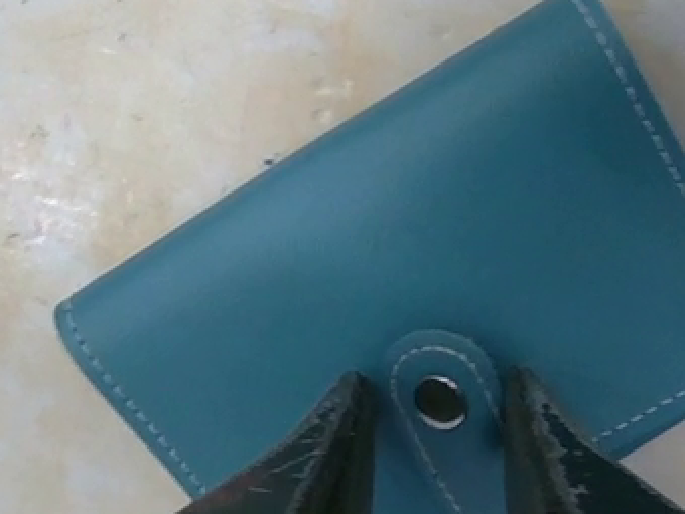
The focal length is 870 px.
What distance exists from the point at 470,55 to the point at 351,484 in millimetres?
69

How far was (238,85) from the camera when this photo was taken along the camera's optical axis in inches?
6.04

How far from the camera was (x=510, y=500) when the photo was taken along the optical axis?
0.127 meters

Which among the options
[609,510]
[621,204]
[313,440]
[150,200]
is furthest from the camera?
[150,200]

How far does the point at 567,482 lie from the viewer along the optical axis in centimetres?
9.2

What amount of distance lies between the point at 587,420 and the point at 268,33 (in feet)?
0.279

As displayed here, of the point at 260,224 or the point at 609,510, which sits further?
the point at 260,224

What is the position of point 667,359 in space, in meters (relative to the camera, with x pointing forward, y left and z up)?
(0.140, -0.055, -0.017)

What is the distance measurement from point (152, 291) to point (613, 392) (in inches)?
3.12

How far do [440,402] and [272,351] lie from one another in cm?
3.0

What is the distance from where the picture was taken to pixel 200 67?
0.153 metres

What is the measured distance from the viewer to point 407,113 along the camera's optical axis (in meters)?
0.139

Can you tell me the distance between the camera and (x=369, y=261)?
0.143 m

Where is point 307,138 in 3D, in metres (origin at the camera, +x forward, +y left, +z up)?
(0.155, 0.006, 0.021)

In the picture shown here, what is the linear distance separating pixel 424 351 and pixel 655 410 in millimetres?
42

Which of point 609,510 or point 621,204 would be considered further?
point 621,204

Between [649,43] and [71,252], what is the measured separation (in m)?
0.109

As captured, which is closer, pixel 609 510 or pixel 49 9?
pixel 609 510

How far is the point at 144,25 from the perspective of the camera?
15.3 cm

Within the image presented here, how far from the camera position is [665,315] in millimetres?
138

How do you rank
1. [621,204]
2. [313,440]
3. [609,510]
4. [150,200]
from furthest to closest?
[150,200] → [621,204] → [313,440] → [609,510]

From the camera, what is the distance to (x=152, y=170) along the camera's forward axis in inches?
6.25

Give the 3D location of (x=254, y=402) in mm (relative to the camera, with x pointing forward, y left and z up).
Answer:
(153, 14, -25)
